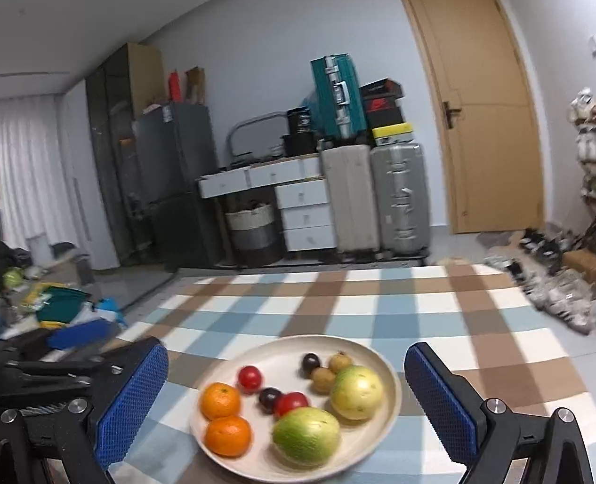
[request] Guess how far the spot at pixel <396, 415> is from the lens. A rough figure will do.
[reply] 23 cm from the camera.
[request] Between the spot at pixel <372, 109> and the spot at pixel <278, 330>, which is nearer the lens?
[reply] The spot at pixel <278, 330> is closer to the camera.
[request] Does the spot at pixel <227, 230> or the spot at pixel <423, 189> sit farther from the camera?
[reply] The spot at pixel <227, 230> is further.
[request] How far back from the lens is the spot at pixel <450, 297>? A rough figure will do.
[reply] Its depth is about 49 cm.
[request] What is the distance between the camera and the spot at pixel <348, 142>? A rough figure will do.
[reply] Roughly 219 cm from the viewpoint.
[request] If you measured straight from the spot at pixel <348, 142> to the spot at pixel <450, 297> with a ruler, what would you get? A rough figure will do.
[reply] That's roughly 192 cm.
